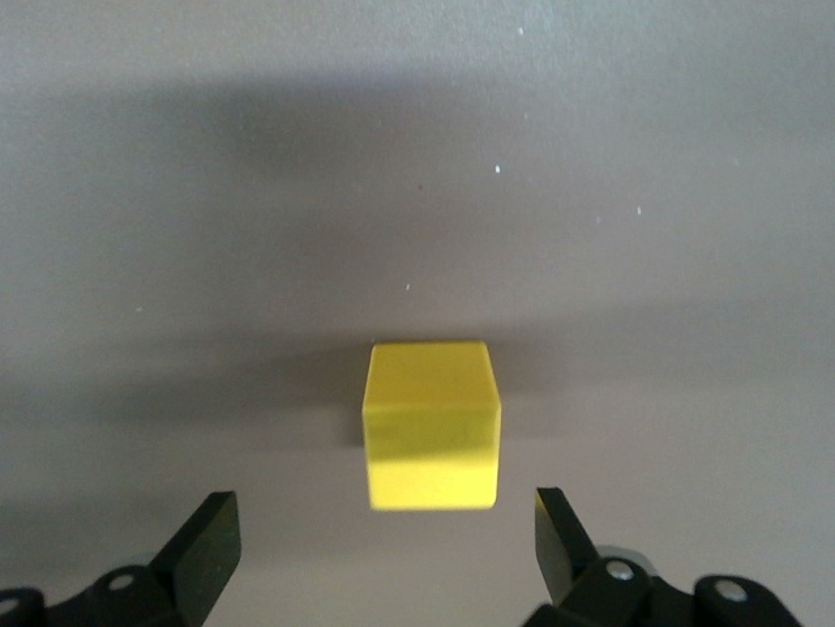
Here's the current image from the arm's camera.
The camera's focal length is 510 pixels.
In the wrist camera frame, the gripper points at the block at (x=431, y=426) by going up.
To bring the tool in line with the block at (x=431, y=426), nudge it right.
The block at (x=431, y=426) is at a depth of eighteen centimetres.
